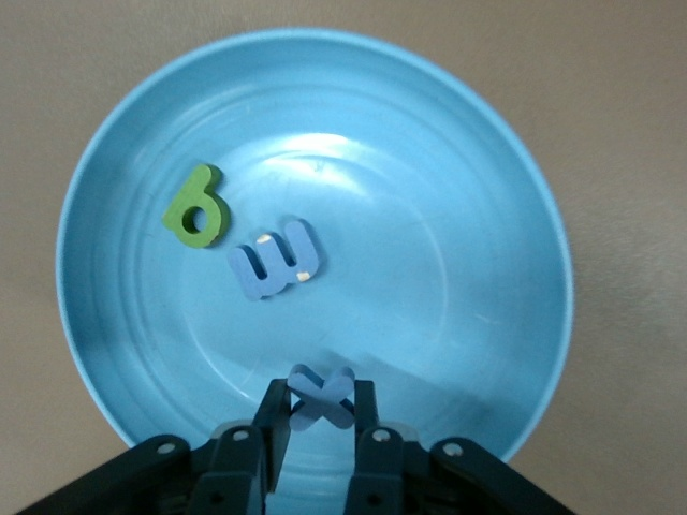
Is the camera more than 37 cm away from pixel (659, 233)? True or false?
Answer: false
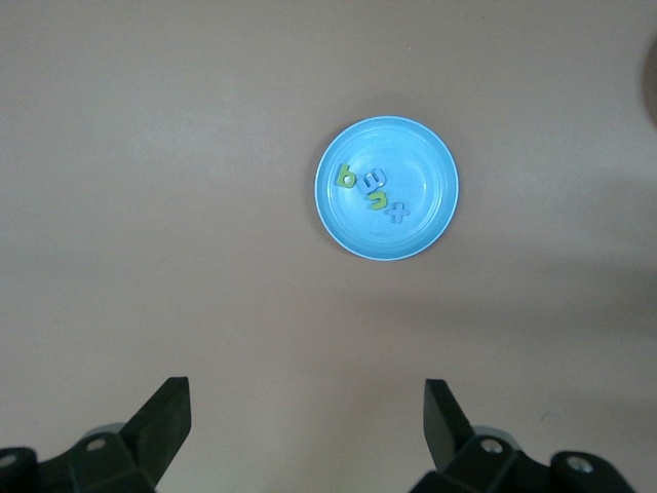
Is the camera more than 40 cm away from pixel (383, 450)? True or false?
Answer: true
